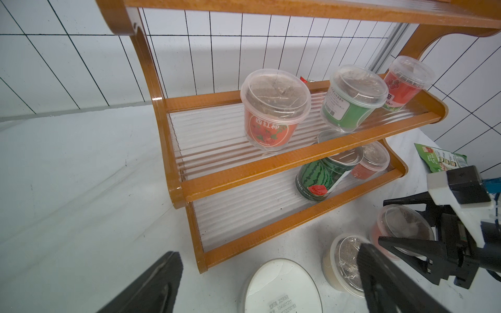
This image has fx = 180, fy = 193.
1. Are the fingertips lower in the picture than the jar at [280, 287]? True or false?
False
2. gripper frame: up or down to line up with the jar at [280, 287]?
down
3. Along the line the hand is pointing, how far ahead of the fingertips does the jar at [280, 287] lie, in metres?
0.047
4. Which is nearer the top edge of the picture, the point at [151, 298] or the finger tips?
The finger tips
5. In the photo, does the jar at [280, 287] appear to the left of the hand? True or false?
False
